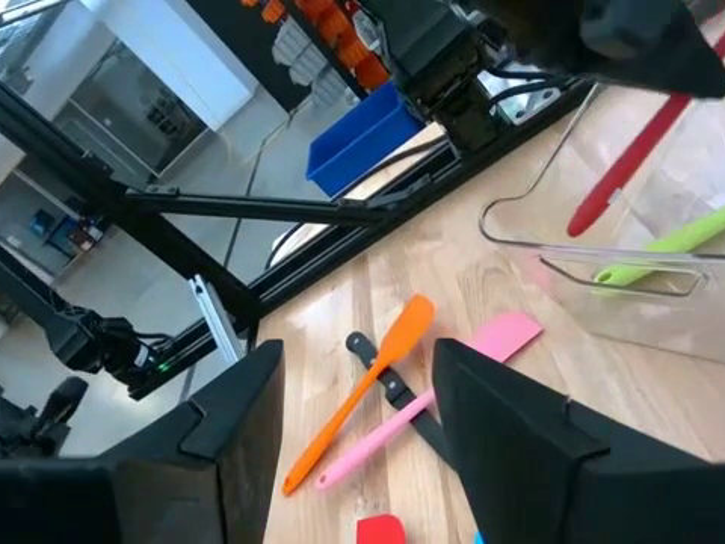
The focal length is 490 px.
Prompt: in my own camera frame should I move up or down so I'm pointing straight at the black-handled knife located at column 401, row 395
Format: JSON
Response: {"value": "down"}

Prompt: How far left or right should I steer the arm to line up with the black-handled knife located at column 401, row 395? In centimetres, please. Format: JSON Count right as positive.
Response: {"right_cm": 6.2}

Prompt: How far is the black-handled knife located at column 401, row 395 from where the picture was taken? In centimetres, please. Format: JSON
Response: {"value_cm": 39.1}

